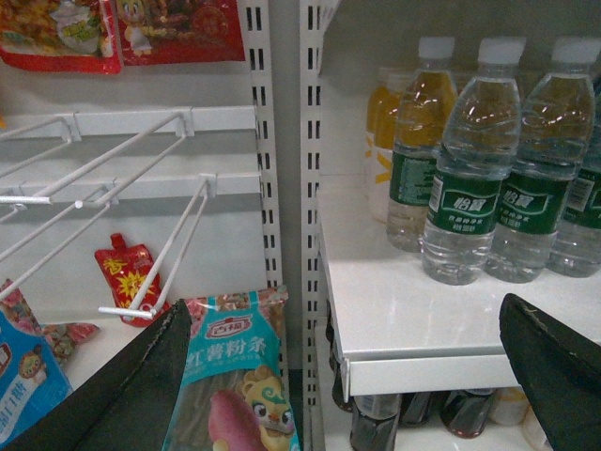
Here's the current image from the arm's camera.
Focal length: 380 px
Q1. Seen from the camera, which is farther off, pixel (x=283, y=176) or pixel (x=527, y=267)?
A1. pixel (x=283, y=176)

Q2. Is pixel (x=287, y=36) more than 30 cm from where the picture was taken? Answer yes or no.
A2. yes

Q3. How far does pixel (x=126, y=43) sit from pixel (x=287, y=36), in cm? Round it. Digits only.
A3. 20

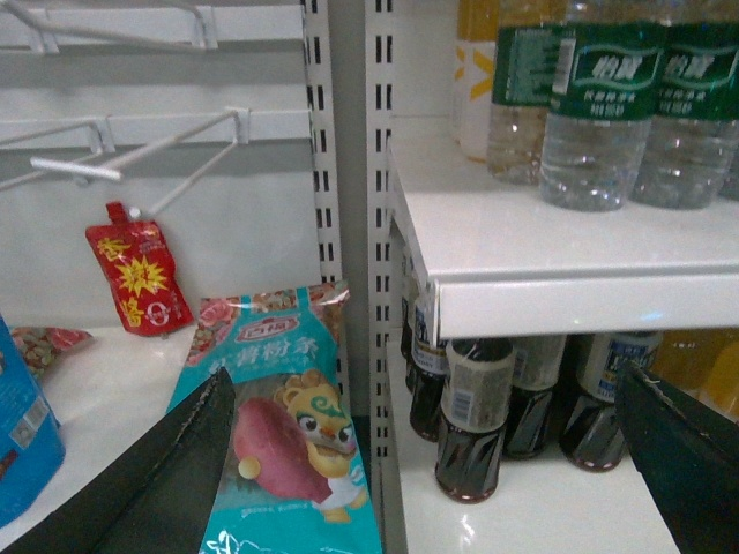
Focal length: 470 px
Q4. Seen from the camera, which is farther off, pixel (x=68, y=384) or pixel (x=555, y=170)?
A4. pixel (x=68, y=384)

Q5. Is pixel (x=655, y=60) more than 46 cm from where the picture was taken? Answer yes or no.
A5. no

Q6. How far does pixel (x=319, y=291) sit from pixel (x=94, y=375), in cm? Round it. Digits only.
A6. 28

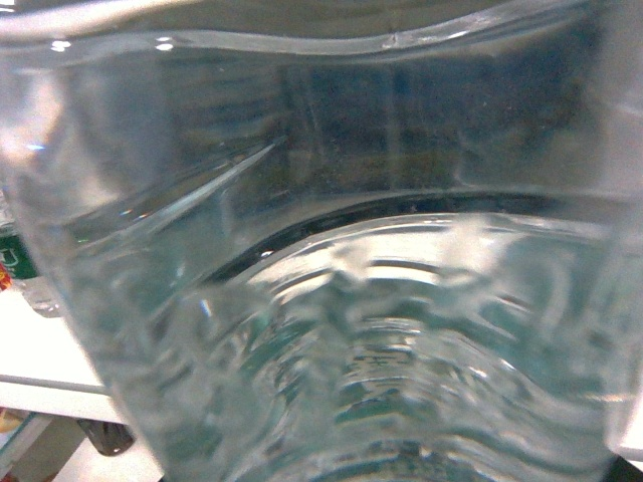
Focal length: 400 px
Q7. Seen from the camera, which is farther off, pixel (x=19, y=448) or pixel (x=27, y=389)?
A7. pixel (x=19, y=448)

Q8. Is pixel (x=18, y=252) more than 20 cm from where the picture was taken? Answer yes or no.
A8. yes

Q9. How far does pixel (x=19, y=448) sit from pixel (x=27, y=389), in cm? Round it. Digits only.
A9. 32

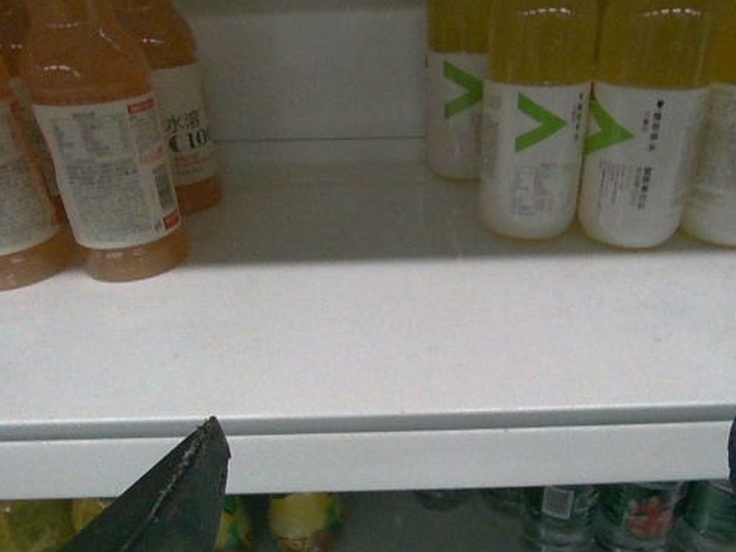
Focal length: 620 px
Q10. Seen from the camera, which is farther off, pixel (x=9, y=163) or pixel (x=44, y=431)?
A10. pixel (x=9, y=163)

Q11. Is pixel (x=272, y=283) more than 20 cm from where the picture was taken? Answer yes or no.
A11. yes

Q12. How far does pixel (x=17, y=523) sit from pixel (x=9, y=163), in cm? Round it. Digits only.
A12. 22

